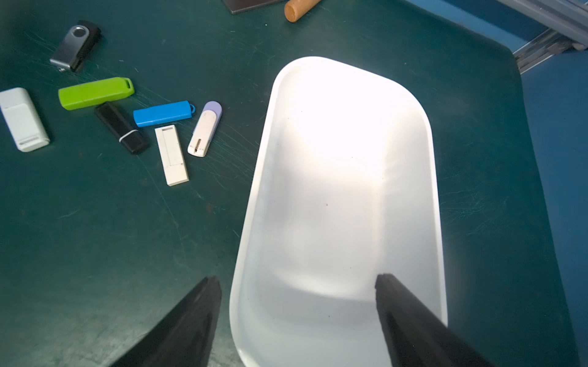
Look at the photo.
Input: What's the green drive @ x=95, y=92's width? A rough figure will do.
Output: Roughly 2 centimeters
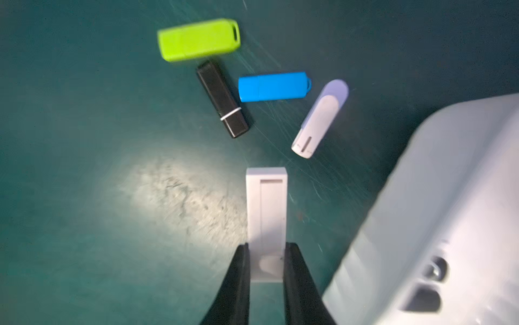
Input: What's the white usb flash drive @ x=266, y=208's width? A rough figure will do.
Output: Roughly 2 centimeters
